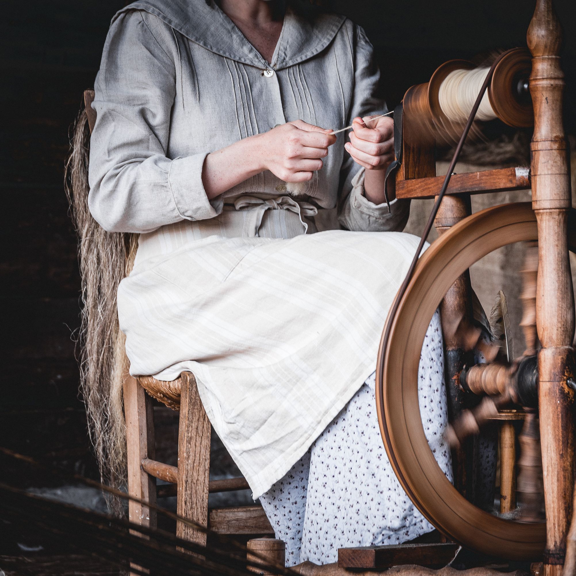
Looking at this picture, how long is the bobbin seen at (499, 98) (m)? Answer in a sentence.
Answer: In the real world, the longest dimension of the bobbin seen at (499, 98) is about 0.18 m.
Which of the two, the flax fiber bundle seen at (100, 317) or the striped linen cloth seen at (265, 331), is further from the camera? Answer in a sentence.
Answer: Between the flax fiber bundle seen at (100, 317) and the striped linen cloth seen at (265, 331), the more distant from the lens is the flax fiber bundle.
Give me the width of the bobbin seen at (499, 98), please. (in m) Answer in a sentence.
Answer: The physical width of the bobbin seen at (499, 98) comes out to 0.11 m.
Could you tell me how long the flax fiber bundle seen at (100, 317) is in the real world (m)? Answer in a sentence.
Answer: In real life, the flax fiber bundle seen at (100, 317) is about 0.74 m long.
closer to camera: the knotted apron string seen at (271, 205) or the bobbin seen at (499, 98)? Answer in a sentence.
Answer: Weighing the knotted apron string seen at (271, 205) against the bobbin seen at (499, 98) for camera distance, the nearer is the bobbin.
